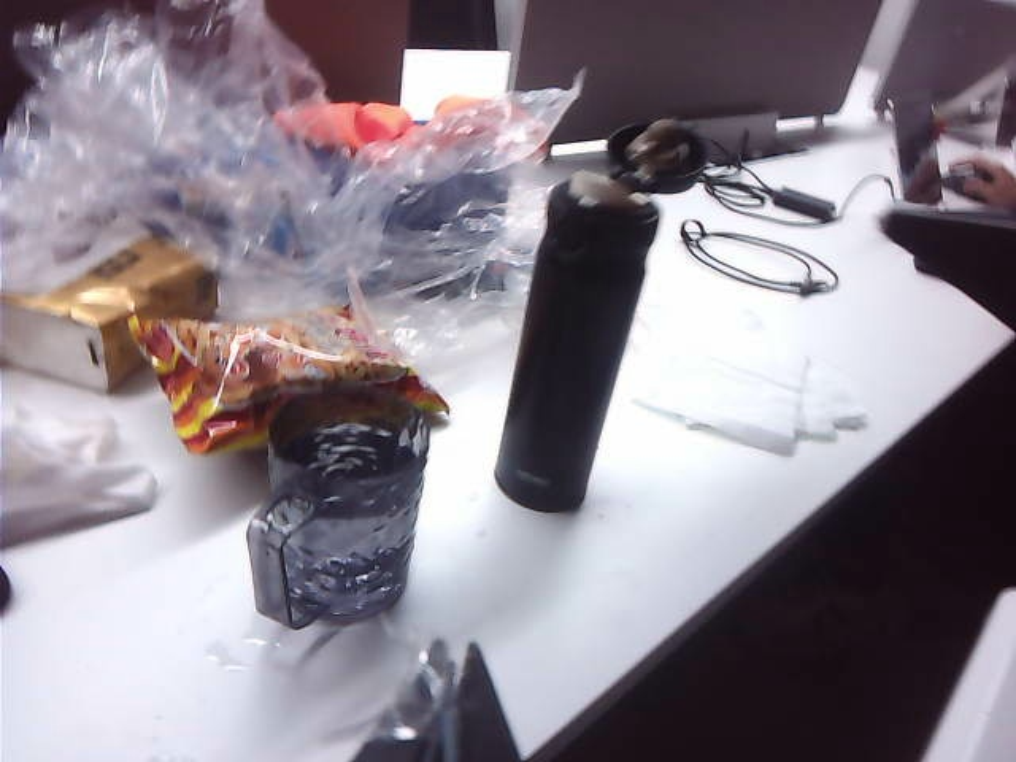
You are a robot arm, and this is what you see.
<question>The cup, length end to end?
Options: 2 in | 10 in | 5 in | 22 in</question>
<answer>5 in</answer>
